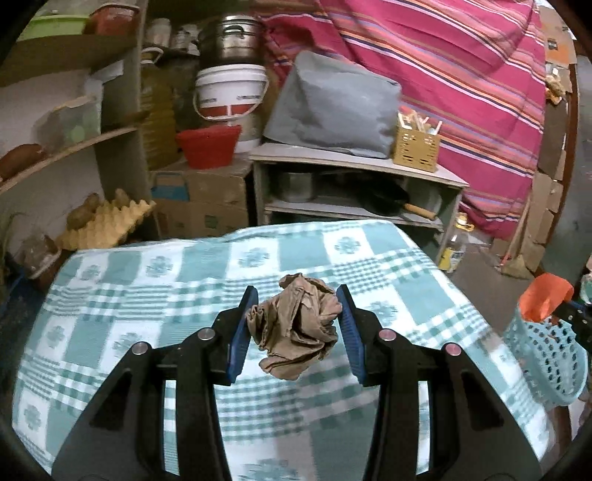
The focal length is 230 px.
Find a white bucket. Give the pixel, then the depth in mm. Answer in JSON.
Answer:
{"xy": [231, 92], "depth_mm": 721}

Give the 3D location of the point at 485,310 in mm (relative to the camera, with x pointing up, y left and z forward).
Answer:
(-382, -961, 809)

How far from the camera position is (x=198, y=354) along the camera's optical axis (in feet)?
0.20

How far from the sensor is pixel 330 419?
0.16m

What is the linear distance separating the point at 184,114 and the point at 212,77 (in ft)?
0.80

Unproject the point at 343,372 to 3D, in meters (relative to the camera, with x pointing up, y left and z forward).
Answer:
(-0.141, -0.048, 0.201)

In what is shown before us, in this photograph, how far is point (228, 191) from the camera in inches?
24.64

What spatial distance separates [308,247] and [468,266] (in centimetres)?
129.4

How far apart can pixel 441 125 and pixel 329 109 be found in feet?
2.01

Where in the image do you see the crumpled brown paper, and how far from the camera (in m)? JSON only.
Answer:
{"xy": [296, 329], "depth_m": 0.097}

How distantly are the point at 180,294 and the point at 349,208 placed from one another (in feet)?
2.28

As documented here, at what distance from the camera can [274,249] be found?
372 millimetres

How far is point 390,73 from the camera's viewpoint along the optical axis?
2.504 ft

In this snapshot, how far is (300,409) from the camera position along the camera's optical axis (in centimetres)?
16.7

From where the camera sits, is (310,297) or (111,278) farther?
(111,278)

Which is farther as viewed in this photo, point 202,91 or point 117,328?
point 202,91

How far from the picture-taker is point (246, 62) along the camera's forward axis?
68.2cm

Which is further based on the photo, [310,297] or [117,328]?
[117,328]

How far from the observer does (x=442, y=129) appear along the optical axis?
0.85 meters
